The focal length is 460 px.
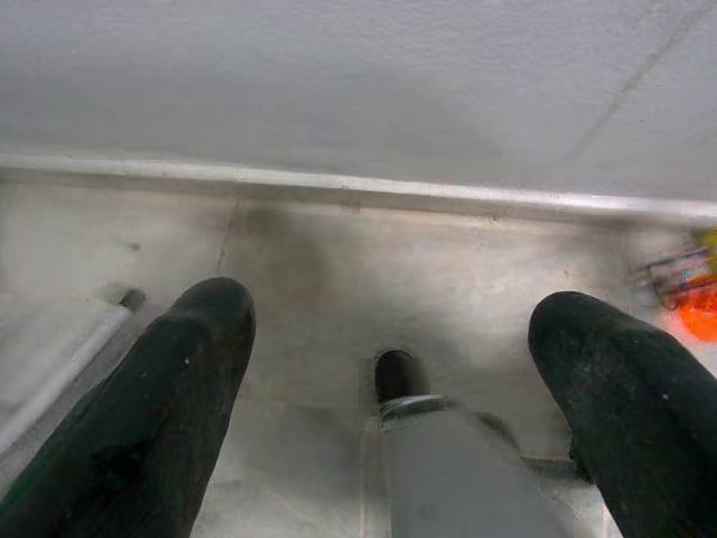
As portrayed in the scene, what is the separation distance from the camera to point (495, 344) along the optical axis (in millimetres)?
642

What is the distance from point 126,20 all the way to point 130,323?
0.49 meters

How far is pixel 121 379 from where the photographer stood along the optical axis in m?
0.06

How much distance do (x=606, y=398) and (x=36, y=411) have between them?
2.539ft

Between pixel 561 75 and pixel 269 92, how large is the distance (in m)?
0.22

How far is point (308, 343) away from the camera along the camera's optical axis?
2.163ft

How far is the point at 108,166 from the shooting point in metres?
0.62

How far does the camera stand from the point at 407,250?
66.2cm

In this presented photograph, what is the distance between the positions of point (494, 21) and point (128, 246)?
0.63m

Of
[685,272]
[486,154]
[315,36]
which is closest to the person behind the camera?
[315,36]

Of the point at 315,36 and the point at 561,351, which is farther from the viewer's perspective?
the point at 315,36

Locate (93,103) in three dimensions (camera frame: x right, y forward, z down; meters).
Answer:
(-0.248, 0.420, -0.152)

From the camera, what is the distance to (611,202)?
0.56 meters

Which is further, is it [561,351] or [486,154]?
[486,154]

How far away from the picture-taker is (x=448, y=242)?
0.66 m

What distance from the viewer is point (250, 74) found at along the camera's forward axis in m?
0.34

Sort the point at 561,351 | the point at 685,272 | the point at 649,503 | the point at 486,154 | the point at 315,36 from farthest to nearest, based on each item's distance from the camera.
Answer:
1. the point at 685,272
2. the point at 486,154
3. the point at 315,36
4. the point at 561,351
5. the point at 649,503

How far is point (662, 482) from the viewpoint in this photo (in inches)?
2.53

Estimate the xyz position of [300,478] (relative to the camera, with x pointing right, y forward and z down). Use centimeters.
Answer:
(-8.6, 63.8, 29.3)

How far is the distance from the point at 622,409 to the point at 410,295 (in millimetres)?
586

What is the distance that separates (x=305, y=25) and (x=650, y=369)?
277mm

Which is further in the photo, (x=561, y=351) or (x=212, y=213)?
(x=212, y=213)

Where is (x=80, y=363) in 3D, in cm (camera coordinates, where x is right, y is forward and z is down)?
(-41.2, 66.6, 13.9)
